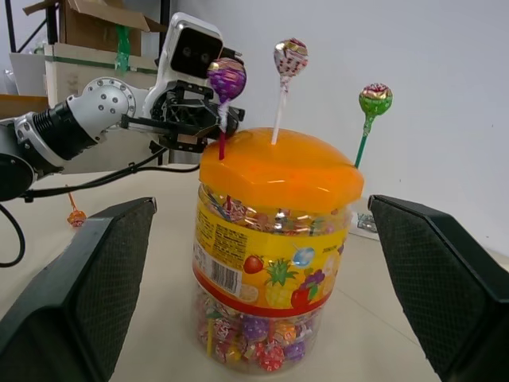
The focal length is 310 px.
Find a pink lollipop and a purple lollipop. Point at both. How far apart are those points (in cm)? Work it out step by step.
Pink lollipop: pixel (227, 75), depth ≈ 22.5 cm
Purple lollipop: pixel (255, 328), depth ≈ 27.1 cm
Difference in the image plane ≈ 20.4 cm
Depth difference = 27.1 − 22.5 = 4.6 cm
Straight-line distance = √(difference in the image plane² + depth difference²) = √(20.4² + 4.6²) = 20.9 cm
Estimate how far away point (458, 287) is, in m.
0.062
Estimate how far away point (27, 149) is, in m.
0.314
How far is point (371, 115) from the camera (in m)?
0.275
